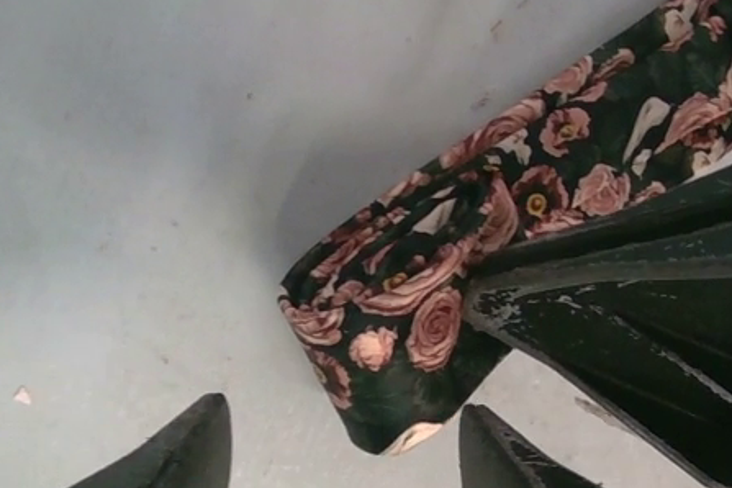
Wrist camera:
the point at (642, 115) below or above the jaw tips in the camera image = above
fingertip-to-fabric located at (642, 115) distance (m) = 0.15
